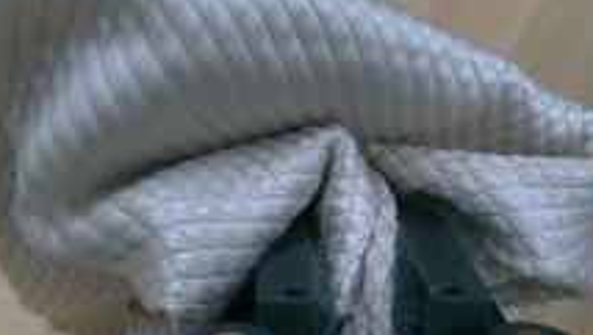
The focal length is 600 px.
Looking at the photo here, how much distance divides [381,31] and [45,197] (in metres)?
0.054

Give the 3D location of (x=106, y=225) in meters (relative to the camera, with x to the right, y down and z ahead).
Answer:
(-0.028, 0.009, 0.088)

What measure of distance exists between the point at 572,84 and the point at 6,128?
0.247m

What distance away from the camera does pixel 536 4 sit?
0.310 meters

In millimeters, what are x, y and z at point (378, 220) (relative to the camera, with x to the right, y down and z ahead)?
(13, 8, 93)

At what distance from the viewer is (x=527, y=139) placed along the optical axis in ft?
0.304

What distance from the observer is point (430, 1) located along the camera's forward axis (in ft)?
0.996

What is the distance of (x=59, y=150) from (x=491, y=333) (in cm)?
6.3

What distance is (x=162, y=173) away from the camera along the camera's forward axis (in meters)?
0.090

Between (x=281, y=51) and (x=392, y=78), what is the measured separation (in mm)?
16

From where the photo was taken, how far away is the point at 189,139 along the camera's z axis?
3.46 inches

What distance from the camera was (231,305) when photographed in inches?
3.42

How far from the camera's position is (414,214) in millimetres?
95

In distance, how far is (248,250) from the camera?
85 millimetres

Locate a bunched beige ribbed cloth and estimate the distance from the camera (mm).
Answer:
(225, 120), 87 mm
